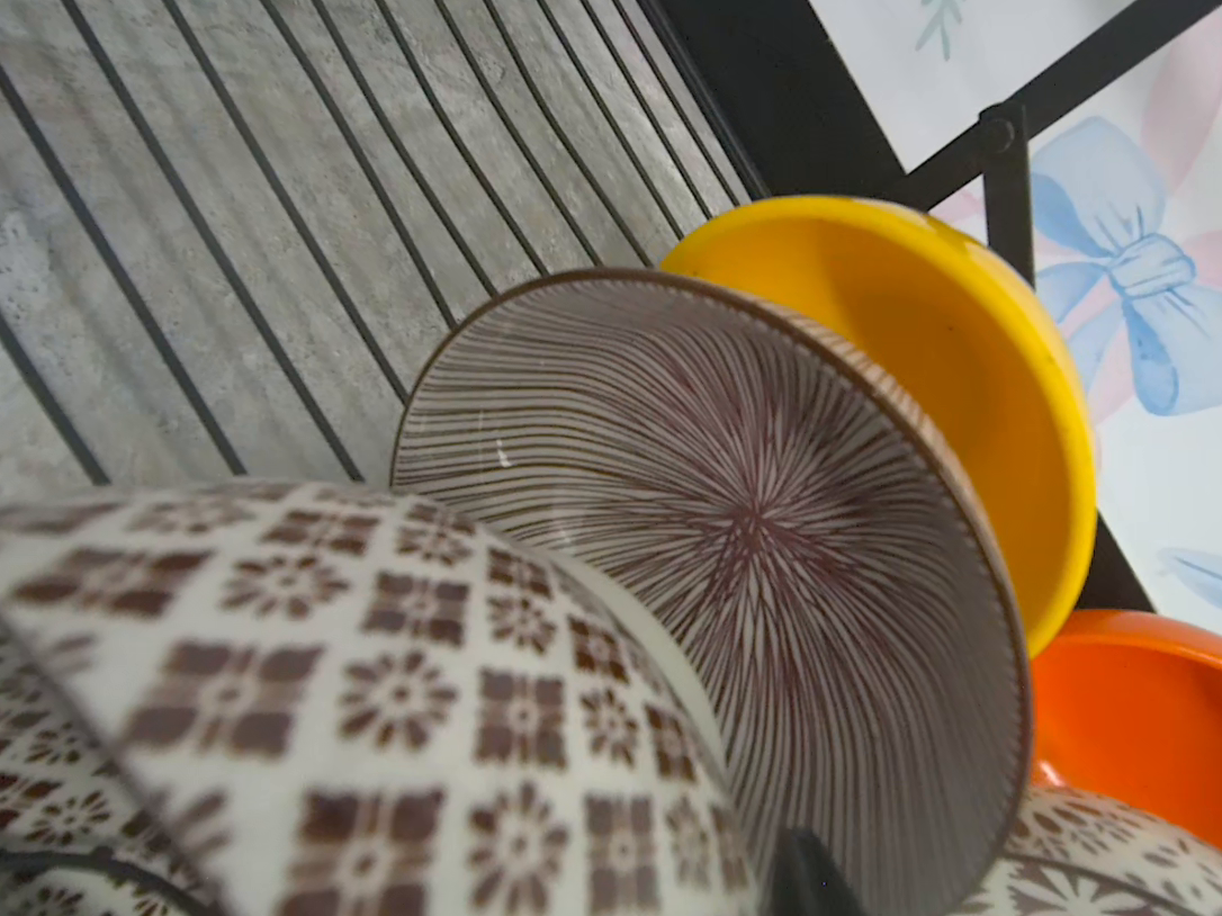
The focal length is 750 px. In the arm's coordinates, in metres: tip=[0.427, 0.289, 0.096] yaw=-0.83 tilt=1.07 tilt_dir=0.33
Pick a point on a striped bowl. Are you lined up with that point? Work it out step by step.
Striped bowl: pixel (734, 515)
Going straight down, the gripper lands at: (400, 868)
Gap right in the image ≈ 0.038 m
Gap up in the image ≈ 0.060 m
Image right, in the arm's axes = (cos(yaw), sin(yaw)) = (cos(-0.83), sin(-0.83)) = (0.675, -0.738)
Image up, in the arm's axes = (-sin(yaw), cos(yaw)) = (0.738, 0.675)
Move = gap right × image right + gap up × image up = 0.038 × (0.675, -0.738) + 0.060 × (0.738, 0.675) = (0.070, 0.012) m
Goal = tip + move = (0.427, 0.289) + (0.070, 0.012) = (0.497, 0.301) m
Length of the move = √(0.070² + 0.012²) = 0.071 m
Lined up (within 0.02 m)? 0.071 ≥ 0.02, so no
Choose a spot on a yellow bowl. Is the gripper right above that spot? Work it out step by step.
Yellow bowl: pixel (897, 326)
Going straight down, the gripper lands at: (400, 868)
Gap right in the image ≈ 0.046 m
Gap up in the image ≈ 0.086 m
Image right, in the arm's axes = (cos(yaw), sin(yaw)) = (cos(-0.83), sin(-0.83)) = (0.675, -0.738)
Image up, in the arm's axes = (-sin(yaw), cos(yaw)) = (0.738, 0.675)
Move = gap right × image right + gap up × image up = 0.046 × (0.675, -0.738) + 0.086 × (0.738, 0.675) = (0.095, 0.024) m
Goal = tip + move = (0.427, 0.289) + (0.095, 0.024) = (0.522, 0.313) m
Length of the move = √(0.095² + 0.024²) = 0.098 m
Lined up (within 0.02 m)? 0.098 ≥ 0.02, so no
